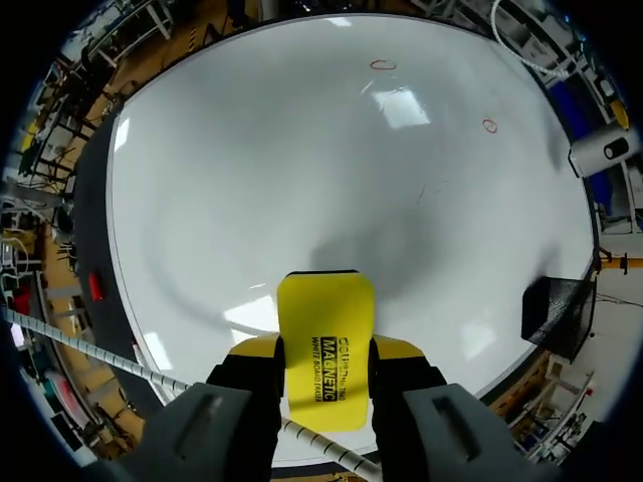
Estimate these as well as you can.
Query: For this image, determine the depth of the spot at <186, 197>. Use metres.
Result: Depth: 0.163 m.
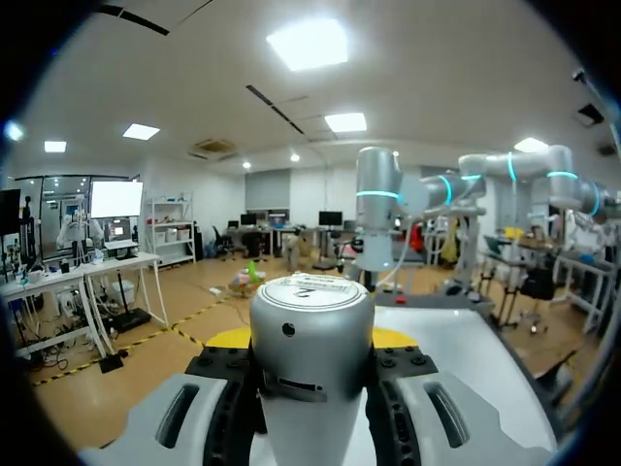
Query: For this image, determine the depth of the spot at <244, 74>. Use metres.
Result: Depth: 1.594 m.
